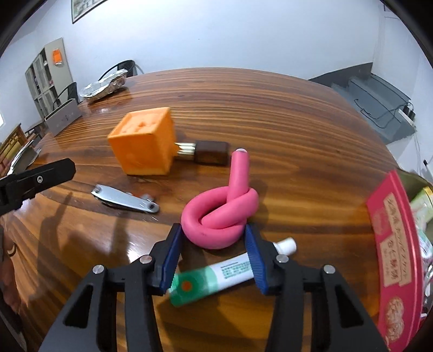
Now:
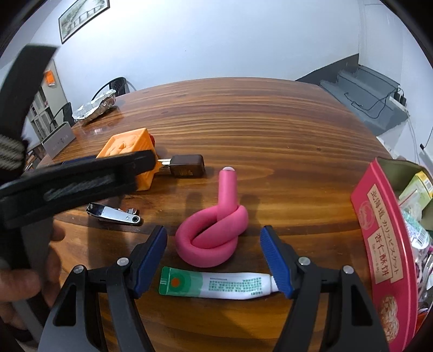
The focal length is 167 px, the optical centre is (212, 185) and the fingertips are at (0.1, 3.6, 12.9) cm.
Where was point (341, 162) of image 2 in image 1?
[359, 168]
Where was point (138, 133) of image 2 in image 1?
[159, 112]
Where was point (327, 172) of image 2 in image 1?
[345, 175]
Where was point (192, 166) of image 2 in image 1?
[220, 153]
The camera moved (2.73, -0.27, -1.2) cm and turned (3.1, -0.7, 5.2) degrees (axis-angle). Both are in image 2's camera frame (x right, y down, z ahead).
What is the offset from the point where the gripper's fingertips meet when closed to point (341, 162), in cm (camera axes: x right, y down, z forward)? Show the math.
Match in image 1: (359, 168)
Lens distortion: too large to triangulate
Estimated depth ≈ 18.4 cm
Right of the camera ≈ 18.3 cm
Down from the camera ≈ -3.2 cm
Offset = (right, down, depth) − fingertips = (18.3, -3.2, 18.4) − (0.1, 3.6, 12.9) = (18.2, -6.8, 5.5) cm
If I closed now, would that point be between the fingertips? no
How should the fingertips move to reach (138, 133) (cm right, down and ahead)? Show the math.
Match in image 1: (159, 112)
Lens distortion: too large to triangulate
Estimated depth ≈ 17.2 cm
Right of the camera ≈ -8.6 cm
Down from the camera ≈ -6.0 cm
Offset = (right, down, depth) − fingertips = (-8.6, -6.0, 17.2) − (0.1, 3.6, 12.9) = (-8.7, -9.6, 4.3) cm
If I closed now, would that point be between the fingertips? no
